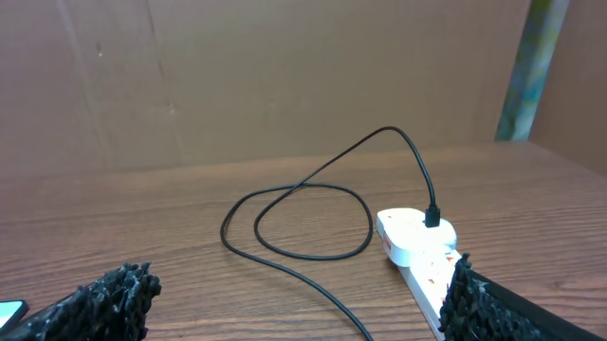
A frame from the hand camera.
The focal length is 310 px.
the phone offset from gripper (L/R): 28.3cm left
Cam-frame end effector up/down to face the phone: down
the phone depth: 30.4cm
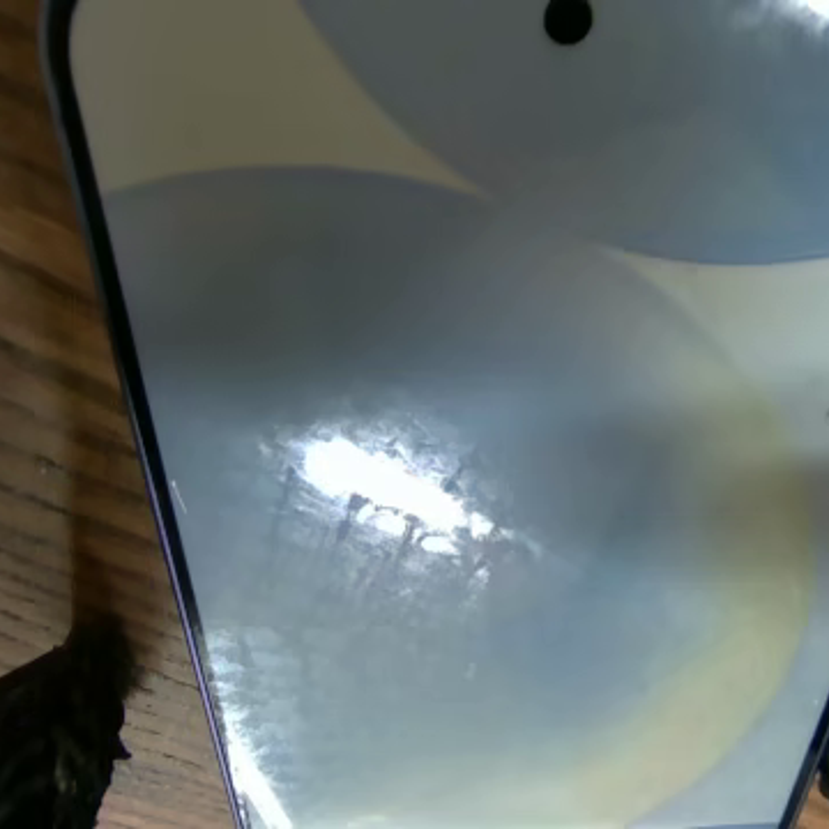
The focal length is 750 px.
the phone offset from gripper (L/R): 0.7cm right
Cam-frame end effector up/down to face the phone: up
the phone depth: 6.2cm
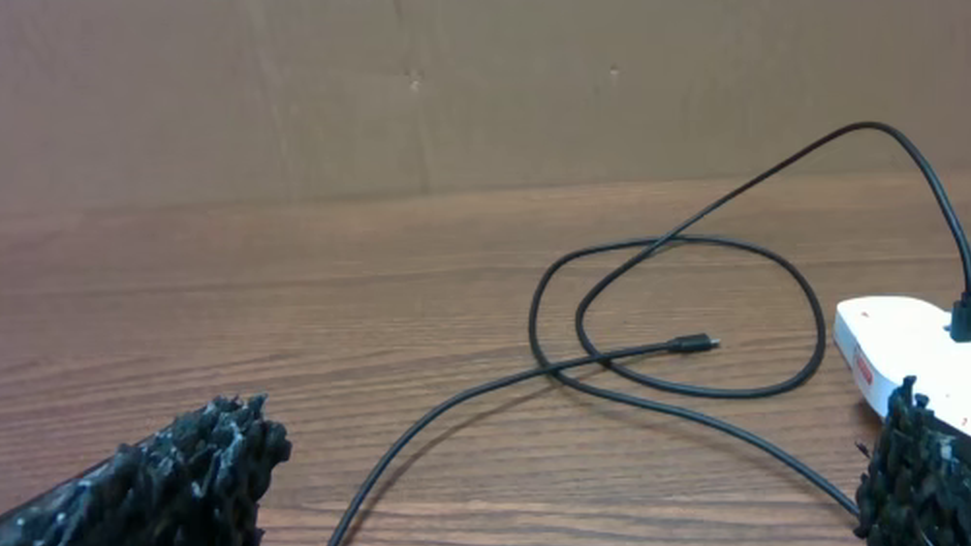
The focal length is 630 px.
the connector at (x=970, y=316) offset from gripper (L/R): 18.3cm right
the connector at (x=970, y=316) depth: 29.0cm
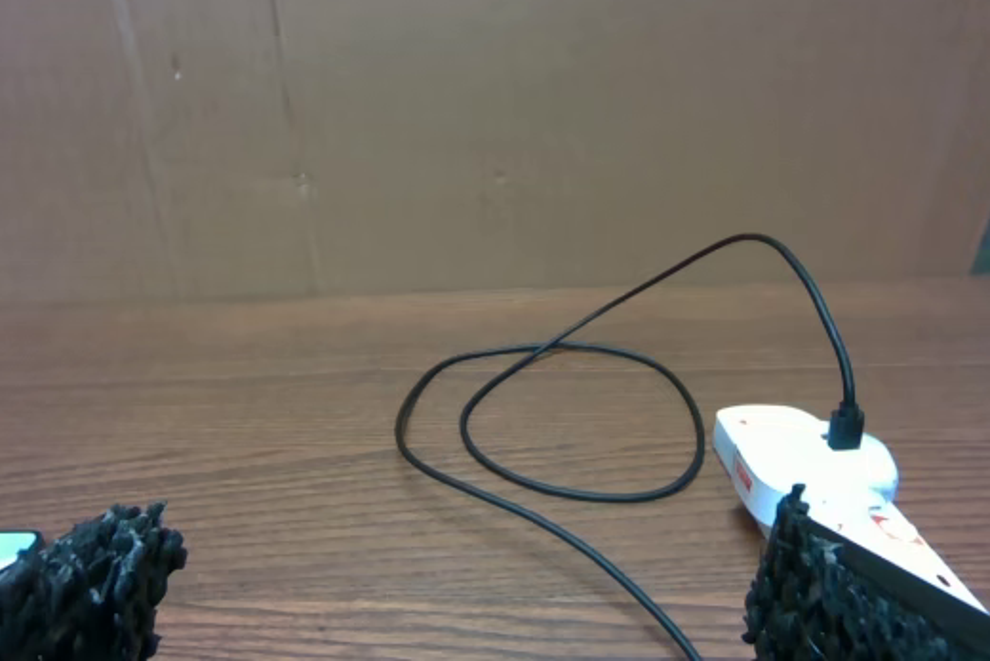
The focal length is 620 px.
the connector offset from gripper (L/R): 17.9cm right
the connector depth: 29.2cm
